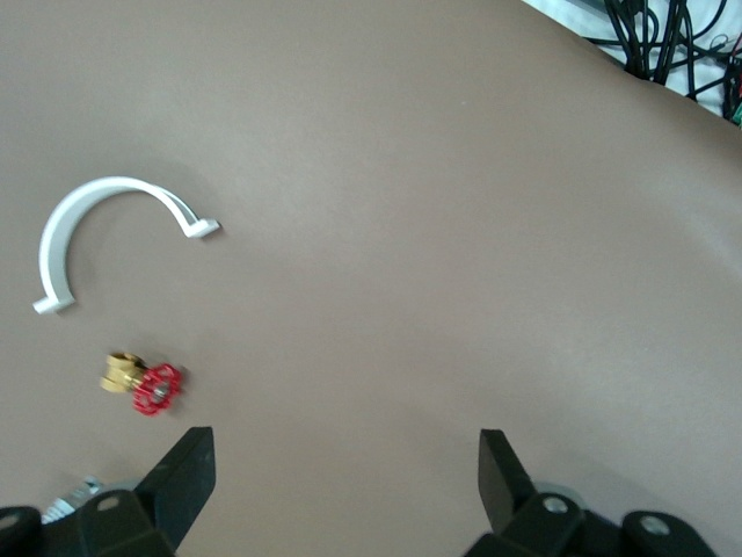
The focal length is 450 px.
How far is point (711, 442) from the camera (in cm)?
43.5
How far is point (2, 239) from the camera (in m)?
0.470
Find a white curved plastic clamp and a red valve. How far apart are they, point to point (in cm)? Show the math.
White curved plastic clamp: at (81, 200), depth ≈ 44.5 cm
Red valve: at (158, 388), depth ≈ 42.7 cm
Gap across the image ≈ 20.2 cm
Depth gap = 44.5 - 42.7 = 1.8 cm
Total distance = √(gap across the image² + depth gap²) = √(20.2² + 1.8²) = 20.3 cm
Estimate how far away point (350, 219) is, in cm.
44.9
